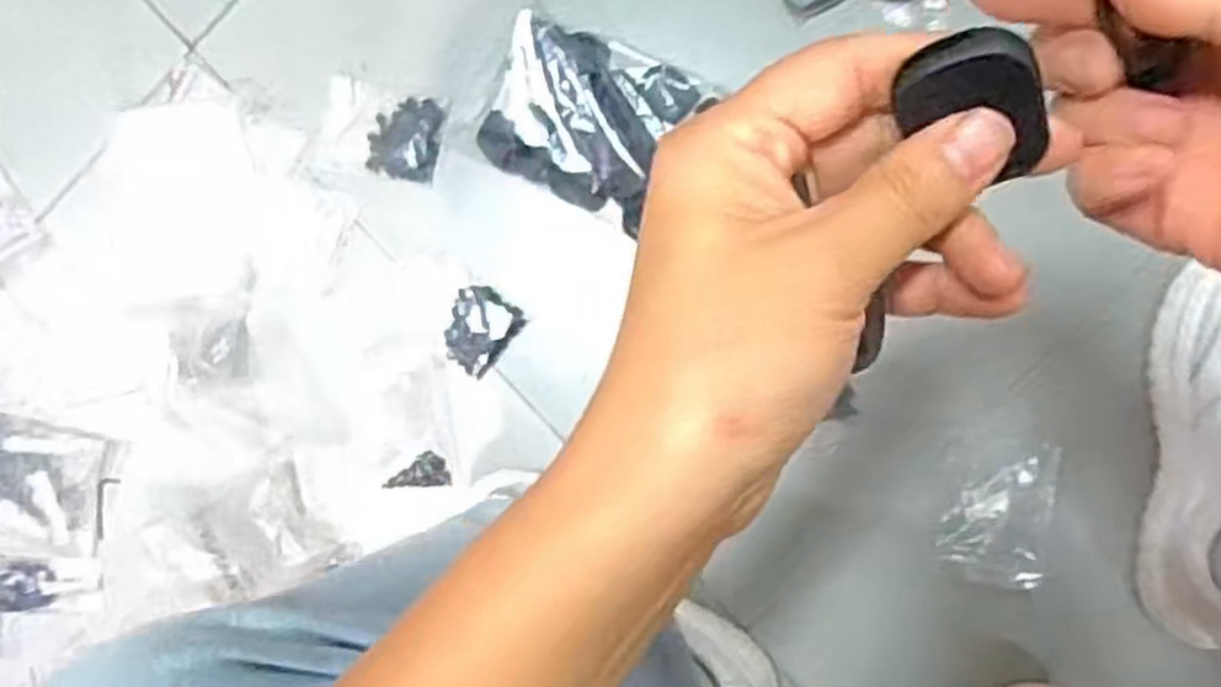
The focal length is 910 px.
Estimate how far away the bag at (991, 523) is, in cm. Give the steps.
Endpoints: (1008, 439), (989, 586)
Actual span ≈ 9.9 cm
Apparent span = √((1008 − 989)² + (586 − 439)²) = 148 px
Depth = focal length × actual span / apparent span = 910 × 9.9 / 148 = 60.9 cm
